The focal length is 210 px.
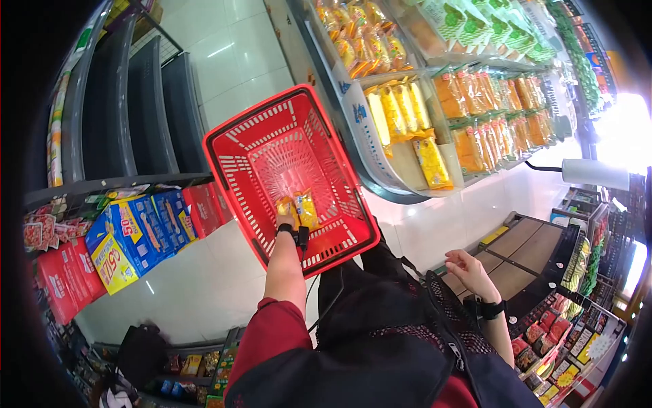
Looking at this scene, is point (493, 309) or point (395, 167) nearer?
point (493, 309)

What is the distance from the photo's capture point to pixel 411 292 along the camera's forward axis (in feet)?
1.129

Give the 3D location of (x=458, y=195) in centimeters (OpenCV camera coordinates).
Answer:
(95.6, -13.8, 153.4)

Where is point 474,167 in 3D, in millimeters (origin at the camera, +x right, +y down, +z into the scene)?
(319, -108, 424)

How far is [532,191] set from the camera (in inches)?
73.43

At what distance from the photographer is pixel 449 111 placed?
0.402 meters

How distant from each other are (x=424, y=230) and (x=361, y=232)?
1059 millimetres

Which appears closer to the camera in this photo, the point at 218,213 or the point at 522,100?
the point at 522,100

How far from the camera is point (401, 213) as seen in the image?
1414 millimetres

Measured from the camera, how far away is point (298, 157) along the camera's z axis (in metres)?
0.738

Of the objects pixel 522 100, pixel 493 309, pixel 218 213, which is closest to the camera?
pixel 493 309

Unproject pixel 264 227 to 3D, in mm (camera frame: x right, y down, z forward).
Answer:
(-236, 45, 595)

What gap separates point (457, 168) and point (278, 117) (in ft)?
1.672

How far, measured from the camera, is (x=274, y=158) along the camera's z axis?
2.381ft

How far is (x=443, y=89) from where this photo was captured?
37.8 centimetres

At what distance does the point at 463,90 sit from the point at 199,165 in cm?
124.3

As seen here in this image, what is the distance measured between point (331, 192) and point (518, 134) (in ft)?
2.330

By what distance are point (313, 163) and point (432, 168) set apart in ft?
1.420

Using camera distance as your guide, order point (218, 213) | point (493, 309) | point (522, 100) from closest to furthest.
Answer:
1. point (493, 309)
2. point (522, 100)
3. point (218, 213)

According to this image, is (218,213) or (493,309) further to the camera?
(218,213)

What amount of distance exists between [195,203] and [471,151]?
40.15 inches

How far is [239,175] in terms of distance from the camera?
0.577 meters

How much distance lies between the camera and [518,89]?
0.416m
